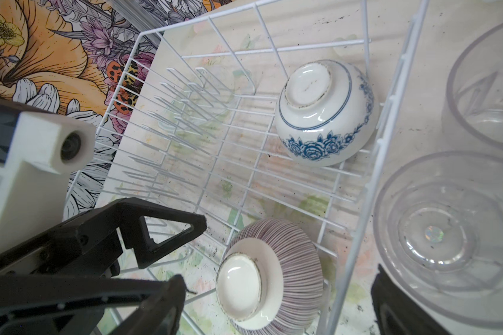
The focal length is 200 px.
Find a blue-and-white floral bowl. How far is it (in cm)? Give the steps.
Position in the image: (328, 112)
Edge pixels: (277, 132), (372, 92)
Size in the image = sqrt((372 - 277)**2 + (132 - 92)**2) = 103 px
Real size ~ 9.8 cm
Distance = focal length * real size / size in the image = 200 * 9.8 / 103 = 19.0 cm
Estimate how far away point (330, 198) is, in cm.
22.9
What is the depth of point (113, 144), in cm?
60.2
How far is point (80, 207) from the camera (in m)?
0.557
